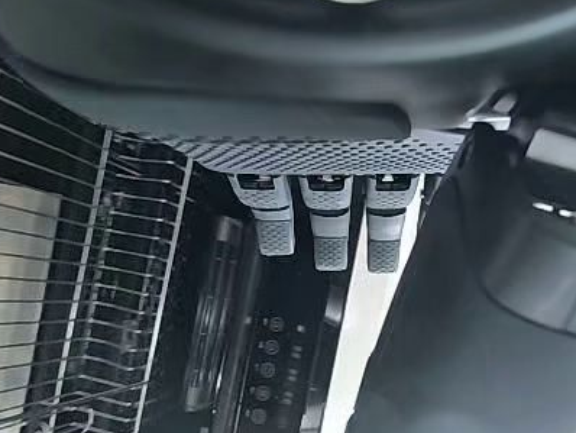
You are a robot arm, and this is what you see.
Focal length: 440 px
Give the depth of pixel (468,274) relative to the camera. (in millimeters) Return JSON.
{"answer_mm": 53}
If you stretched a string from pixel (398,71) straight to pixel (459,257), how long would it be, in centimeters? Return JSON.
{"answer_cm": 2.4}
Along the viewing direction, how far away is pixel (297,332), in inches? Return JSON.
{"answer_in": 16.7}
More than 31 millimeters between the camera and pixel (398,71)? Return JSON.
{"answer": true}
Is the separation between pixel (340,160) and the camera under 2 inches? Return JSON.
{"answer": false}
